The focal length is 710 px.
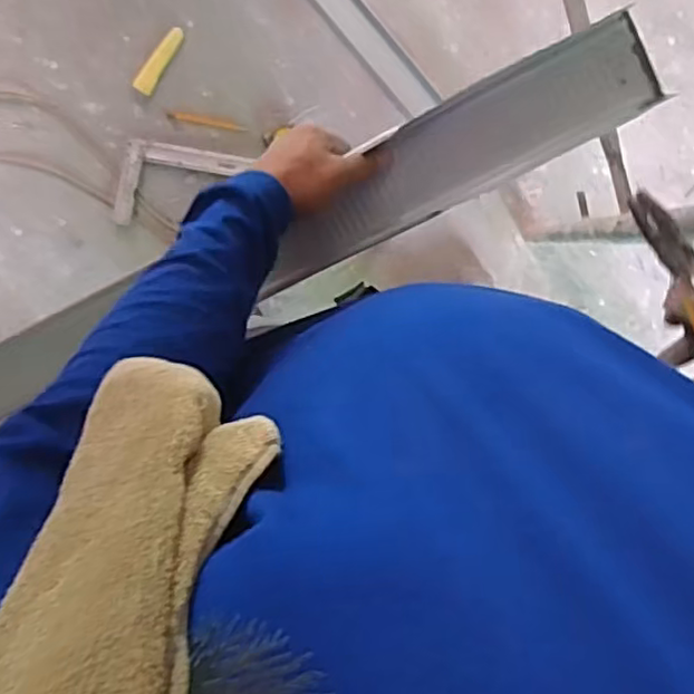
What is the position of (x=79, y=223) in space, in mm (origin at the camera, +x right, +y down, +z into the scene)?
(-473, -222, 1261)

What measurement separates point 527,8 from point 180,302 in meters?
1.082

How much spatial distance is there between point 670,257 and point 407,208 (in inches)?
8.44

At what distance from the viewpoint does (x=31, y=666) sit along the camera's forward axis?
0.637 ft

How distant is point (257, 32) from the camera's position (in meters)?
1.227

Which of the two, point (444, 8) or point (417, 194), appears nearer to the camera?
point (417, 194)

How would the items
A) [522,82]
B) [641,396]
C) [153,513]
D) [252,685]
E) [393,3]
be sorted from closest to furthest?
[252,685]
[153,513]
[641,396]
[522,82]
[393,3]

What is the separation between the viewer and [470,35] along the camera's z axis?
1.243 m

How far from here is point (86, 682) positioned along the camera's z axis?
0.173m

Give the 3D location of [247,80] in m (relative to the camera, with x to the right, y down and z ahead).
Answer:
(-0.182, -0.486, 1.251)

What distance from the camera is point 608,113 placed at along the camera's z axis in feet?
1.769

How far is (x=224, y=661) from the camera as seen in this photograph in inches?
7.46

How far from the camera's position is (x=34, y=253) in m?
1.267

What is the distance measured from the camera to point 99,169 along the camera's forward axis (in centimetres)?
125.1

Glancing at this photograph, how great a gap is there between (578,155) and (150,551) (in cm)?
122.5

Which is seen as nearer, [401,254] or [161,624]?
[161,624]

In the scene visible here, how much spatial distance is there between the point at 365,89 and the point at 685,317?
87.6 cm

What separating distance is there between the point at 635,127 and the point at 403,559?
126.6 centimetres

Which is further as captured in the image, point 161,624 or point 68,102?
point 68,102

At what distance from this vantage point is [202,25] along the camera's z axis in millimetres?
1229

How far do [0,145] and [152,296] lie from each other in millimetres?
987

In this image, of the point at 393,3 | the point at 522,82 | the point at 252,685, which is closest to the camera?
the point at 252,685

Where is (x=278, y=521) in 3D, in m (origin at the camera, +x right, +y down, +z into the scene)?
(-0.021, 0.054, 0.233)
